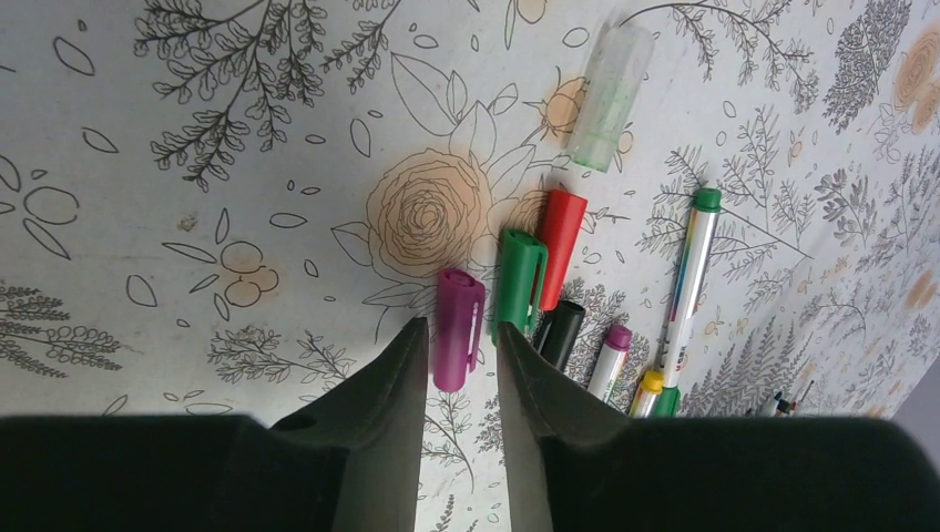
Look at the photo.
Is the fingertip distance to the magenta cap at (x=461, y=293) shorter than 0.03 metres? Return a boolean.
true

